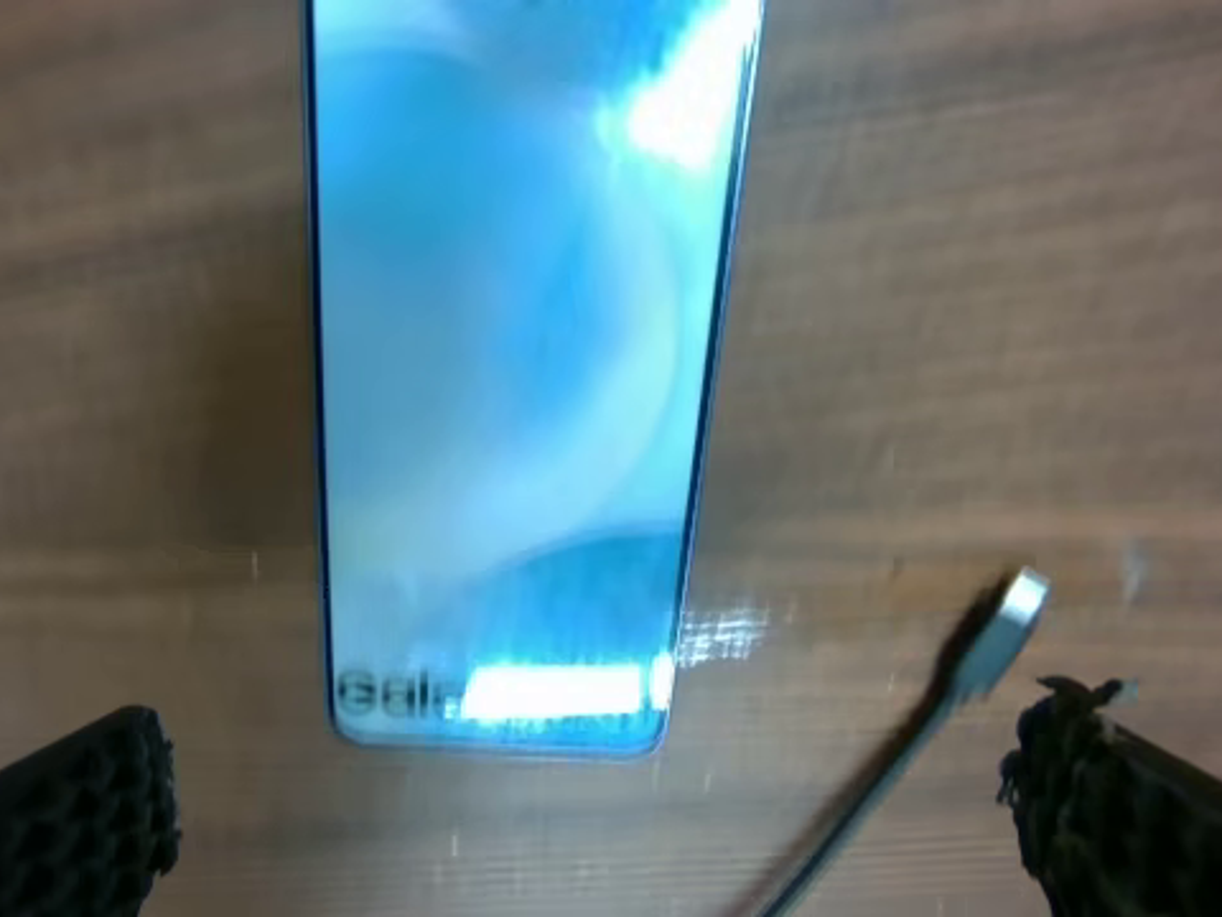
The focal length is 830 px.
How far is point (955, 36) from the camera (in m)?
0.15
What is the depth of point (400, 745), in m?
0.19
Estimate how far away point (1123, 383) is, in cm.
16.9
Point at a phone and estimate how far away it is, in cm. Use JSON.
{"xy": [530, 123], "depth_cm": 14.0}
